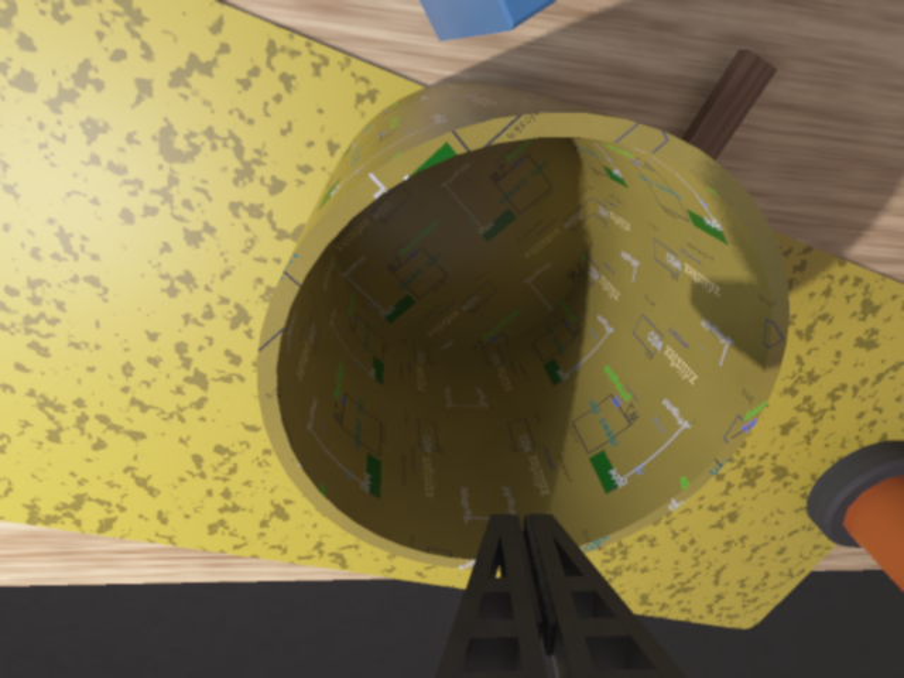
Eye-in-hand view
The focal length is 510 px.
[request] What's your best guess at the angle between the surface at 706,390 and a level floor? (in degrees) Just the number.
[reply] 90
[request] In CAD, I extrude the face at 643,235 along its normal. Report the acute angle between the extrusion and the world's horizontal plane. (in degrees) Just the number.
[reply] 1
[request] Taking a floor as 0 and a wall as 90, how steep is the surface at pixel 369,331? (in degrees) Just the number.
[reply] 89
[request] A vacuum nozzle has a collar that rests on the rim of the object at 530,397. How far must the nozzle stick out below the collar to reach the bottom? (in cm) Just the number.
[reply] 13.1
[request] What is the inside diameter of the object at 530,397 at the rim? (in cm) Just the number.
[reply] 12.8
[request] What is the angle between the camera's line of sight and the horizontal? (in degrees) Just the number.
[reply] 60
